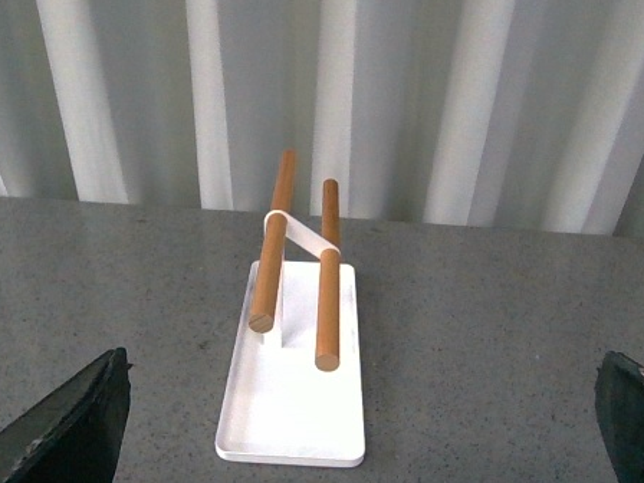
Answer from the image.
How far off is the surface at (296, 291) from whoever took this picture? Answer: The surface at (296, 291) is at a depth of 0.582 m.
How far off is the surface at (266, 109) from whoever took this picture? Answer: The surface at (266, 109) is at a depth of 0.678 m.
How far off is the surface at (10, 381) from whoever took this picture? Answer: The surface at (10, 381) is at a depth of 0.458 m.
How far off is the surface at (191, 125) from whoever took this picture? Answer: The surface at (191, 125) is at a depth of 0.693 m.
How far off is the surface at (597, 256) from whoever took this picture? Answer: The surface at (597, 256) is at a depth of 0.680 m.
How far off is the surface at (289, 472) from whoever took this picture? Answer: The surface at (289, 472) is at a depth of 0.399 m.
